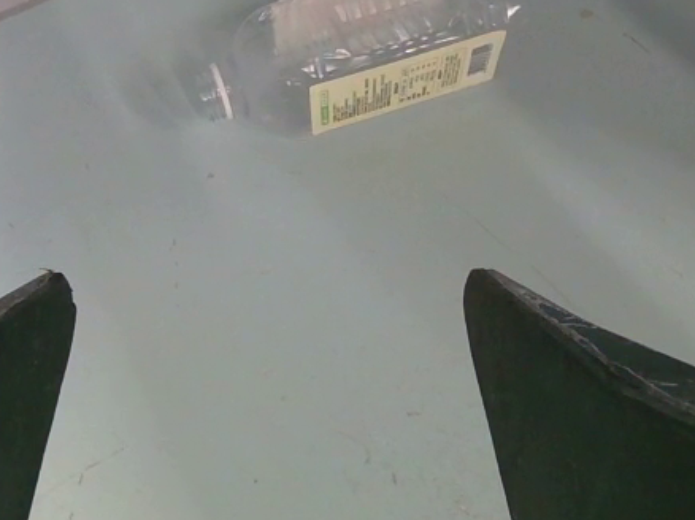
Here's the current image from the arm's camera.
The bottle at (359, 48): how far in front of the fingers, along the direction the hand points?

28.4 centimeters

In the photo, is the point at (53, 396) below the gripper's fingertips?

yes

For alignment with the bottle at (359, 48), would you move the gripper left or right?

right

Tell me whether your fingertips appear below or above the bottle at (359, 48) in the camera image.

below

